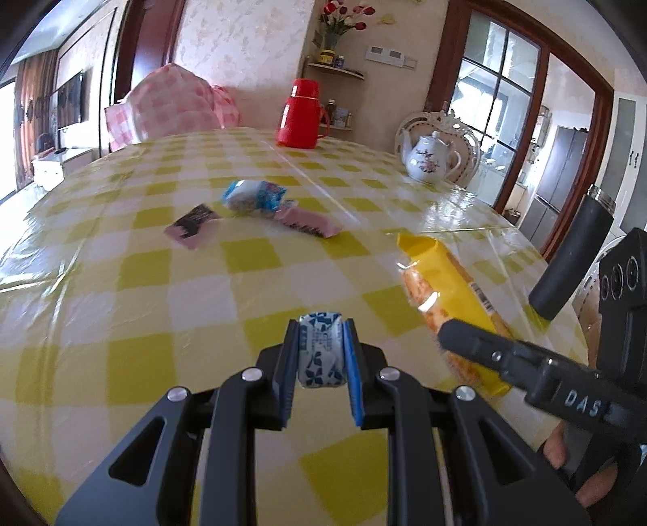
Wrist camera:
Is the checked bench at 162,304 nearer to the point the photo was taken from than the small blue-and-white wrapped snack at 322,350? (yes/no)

no

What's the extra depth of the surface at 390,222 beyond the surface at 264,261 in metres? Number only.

0.147

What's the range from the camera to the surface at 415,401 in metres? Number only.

0.062

